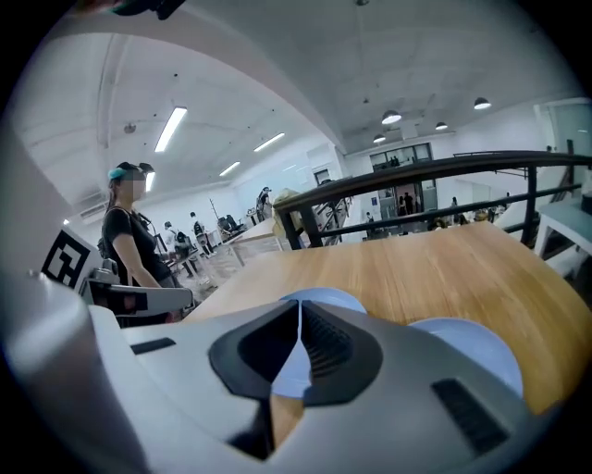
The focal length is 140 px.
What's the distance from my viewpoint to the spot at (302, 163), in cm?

Approx. 480 centimetres.

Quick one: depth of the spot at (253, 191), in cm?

Approx. 574 centimetres.

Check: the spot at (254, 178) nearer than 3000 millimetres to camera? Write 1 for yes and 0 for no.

0

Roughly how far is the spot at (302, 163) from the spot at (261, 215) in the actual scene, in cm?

Approx. 244 centimetres.

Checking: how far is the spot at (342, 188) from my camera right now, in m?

Approx. 0.59 metres.

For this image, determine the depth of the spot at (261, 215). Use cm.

Approx. 440 centimetres.

